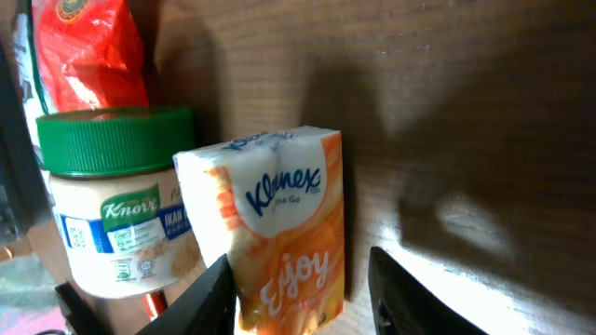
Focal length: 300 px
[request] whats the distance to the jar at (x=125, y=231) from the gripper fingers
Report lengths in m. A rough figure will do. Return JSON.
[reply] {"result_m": 0.08}
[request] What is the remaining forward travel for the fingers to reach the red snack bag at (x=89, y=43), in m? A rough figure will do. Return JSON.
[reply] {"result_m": 0.09}
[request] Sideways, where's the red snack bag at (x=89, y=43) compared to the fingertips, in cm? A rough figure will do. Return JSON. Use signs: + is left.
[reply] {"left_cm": 10}
